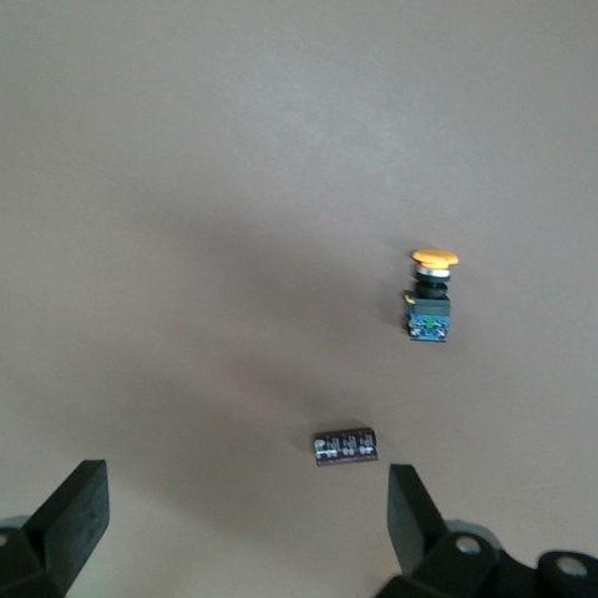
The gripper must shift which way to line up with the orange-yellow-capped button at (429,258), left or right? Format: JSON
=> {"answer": "right"}
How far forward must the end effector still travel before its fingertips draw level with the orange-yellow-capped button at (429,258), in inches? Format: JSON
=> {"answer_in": 10.4}
